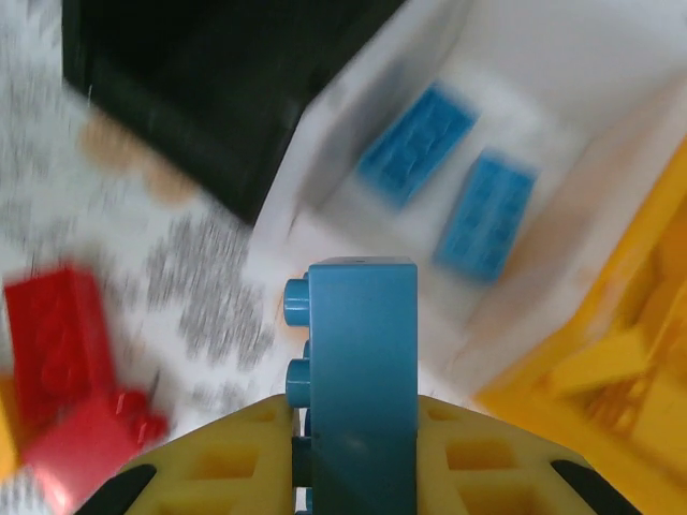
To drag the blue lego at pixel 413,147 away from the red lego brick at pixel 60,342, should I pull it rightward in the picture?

Yes.

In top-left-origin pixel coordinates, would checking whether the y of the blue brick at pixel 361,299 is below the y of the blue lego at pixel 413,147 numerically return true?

No.

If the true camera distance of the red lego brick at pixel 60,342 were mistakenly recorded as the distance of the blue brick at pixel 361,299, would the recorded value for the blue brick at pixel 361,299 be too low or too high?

Too high.

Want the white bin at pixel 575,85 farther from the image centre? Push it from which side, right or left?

Left.

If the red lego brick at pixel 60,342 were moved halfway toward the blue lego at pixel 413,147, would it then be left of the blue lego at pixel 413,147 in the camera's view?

Yes.

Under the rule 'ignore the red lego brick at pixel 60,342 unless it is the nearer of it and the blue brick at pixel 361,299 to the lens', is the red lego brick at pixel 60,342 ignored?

Yes.

